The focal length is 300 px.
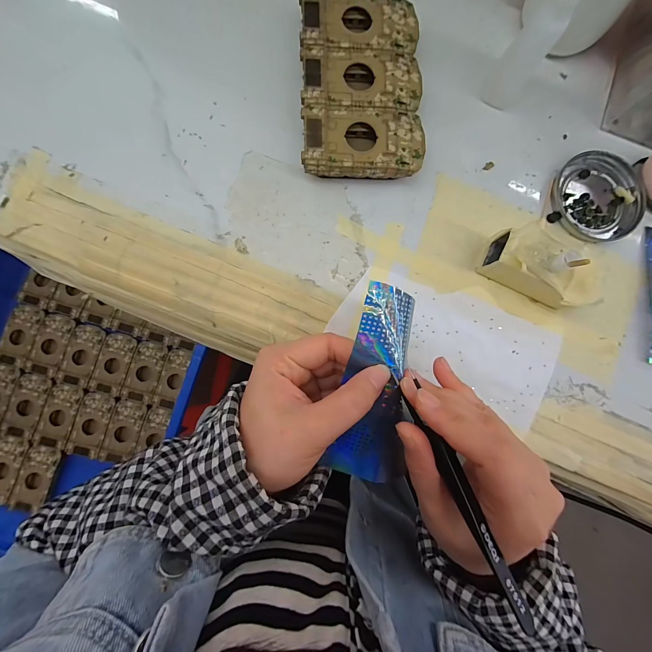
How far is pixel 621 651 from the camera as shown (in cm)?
130.7

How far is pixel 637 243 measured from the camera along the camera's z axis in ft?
0.88

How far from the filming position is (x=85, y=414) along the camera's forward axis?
1.575ft

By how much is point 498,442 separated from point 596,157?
0.29 metres

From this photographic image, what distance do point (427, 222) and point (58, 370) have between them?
1.888 feet

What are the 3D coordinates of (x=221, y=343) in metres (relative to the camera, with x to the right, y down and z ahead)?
(-0.084, 0.014, 0.244)

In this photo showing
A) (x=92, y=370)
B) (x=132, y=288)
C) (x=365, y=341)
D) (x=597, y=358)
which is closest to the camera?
(x=365, y=341)

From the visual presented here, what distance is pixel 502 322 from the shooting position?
0.25 metres

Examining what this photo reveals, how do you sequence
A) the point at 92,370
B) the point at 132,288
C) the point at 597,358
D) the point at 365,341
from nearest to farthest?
1. the point at 365,341
2. the point at 132,288
3. the point at 597,358
4. the point at 92,370

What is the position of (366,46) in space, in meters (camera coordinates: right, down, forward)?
(0.033, -0.226, 0.246)

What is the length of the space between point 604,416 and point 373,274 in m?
0.23

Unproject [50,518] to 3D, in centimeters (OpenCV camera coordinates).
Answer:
(-20.4, 14.2, 22.5)

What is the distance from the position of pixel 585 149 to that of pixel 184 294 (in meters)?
0.37

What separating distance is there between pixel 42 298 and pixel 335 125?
0.54 meters

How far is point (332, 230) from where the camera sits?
0.25 metres

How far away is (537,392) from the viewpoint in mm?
251

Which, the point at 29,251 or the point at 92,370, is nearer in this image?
the point at 29,251

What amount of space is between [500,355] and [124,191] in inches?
13.18

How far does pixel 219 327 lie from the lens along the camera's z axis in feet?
0.78

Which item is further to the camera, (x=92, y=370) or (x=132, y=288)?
(x=92, y=370)

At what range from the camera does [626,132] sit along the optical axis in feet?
0.92

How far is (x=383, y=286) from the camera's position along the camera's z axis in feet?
0.57

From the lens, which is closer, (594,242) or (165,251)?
(165,251)
